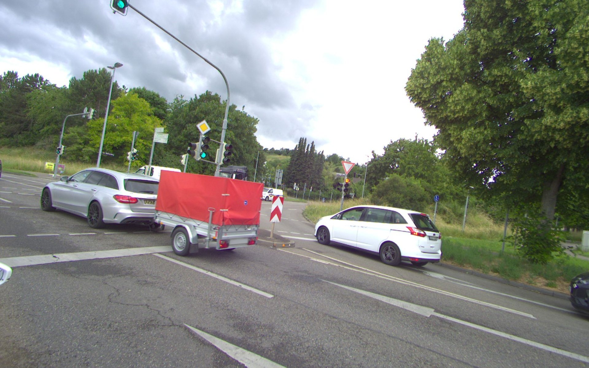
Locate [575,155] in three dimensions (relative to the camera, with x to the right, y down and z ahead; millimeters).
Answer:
(7385, -943, 8003)

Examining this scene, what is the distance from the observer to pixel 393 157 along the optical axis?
43439 mm

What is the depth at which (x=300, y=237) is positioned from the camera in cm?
1198

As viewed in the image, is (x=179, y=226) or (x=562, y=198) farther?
(x=562, y=198)

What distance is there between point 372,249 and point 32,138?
67.6m

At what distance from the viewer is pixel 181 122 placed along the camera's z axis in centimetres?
5620

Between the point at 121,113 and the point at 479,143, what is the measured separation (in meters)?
50.4

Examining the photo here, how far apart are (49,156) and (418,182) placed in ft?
179

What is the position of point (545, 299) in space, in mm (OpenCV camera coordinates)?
(6230, 2563, 7546)

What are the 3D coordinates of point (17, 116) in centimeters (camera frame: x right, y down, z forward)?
(-4984, -1313, 5427)

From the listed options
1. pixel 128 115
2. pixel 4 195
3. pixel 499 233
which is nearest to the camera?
pixel 4 195

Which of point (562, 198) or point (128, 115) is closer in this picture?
point (562, 198)

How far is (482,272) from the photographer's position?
9796 mm

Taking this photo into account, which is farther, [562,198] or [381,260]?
[562,198]

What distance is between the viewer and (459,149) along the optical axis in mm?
10344

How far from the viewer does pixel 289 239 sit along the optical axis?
412 inches

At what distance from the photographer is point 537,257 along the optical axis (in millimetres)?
9833

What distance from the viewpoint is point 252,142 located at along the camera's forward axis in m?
63.9

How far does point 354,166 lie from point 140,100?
45870mm

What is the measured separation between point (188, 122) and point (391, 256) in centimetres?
5515

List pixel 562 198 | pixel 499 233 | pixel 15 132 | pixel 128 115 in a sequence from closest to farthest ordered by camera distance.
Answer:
1. pixel 562 198
2. pixel 499 233
3. pixel 128 115
4. pixel 15 132

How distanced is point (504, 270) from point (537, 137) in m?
3.96

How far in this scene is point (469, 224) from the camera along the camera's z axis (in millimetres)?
27383
